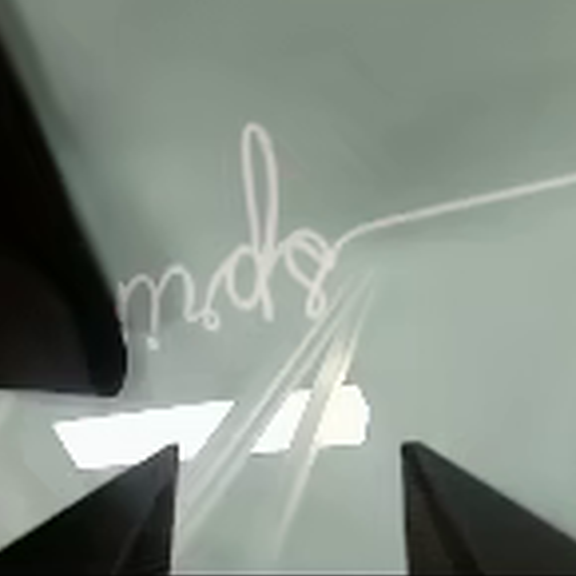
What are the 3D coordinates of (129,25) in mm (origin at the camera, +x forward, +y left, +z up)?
(204, 36, 59)

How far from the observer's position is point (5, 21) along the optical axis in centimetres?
21.7

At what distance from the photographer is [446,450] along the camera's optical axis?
0.233 meters

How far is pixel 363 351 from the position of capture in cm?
22.7

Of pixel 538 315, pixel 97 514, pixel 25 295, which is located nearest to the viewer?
pixel 97 514

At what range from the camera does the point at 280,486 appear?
266 mm

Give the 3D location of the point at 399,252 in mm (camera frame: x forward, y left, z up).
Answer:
(207, -25, 8)

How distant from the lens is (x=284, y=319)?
231 millimetres

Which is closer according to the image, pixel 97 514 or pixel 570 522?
pixel 97 514

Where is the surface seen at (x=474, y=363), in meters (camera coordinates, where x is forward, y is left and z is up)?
(0.216, -0.044, -0.018)

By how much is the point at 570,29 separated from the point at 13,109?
0.136 meters

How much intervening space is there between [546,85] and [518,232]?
1.29 inches

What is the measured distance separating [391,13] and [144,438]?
0.156 m

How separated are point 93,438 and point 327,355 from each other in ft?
0.320

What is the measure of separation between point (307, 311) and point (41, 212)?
0.078m

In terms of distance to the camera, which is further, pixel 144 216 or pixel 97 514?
pixel 144 216

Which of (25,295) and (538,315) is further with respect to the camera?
(25,295)

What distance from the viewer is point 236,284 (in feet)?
0.760

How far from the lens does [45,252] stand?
253mm

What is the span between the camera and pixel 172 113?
212mm

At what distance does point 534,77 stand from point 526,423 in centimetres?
8.6

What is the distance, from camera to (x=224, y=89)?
0.203 meters

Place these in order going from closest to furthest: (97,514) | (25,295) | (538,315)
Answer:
(97,514)
(538,315)
(25,295)
